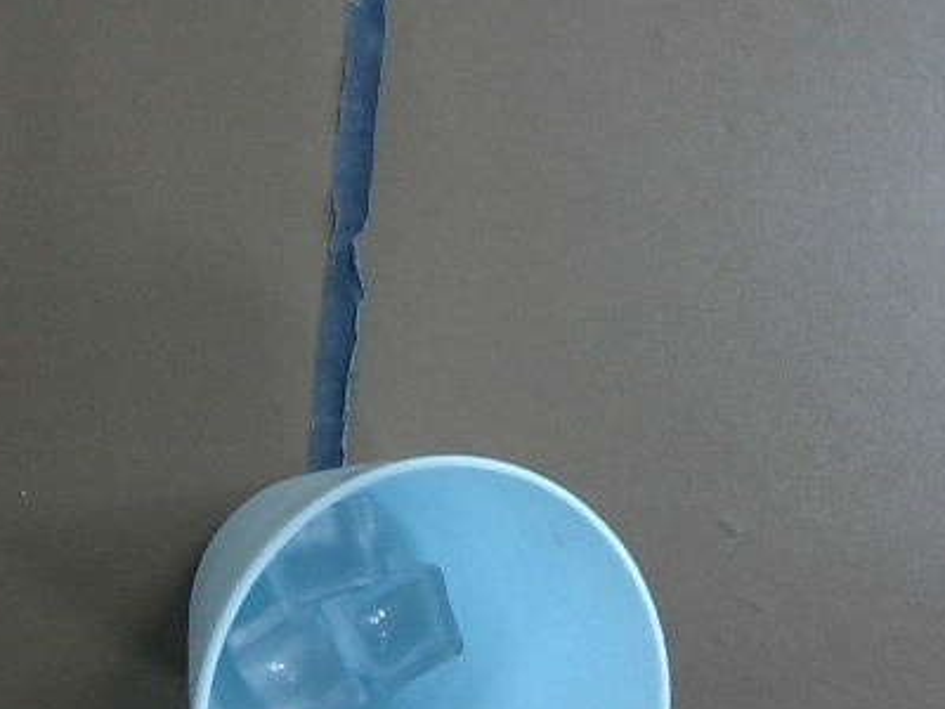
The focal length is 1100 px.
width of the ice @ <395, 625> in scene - 2.6 cm.
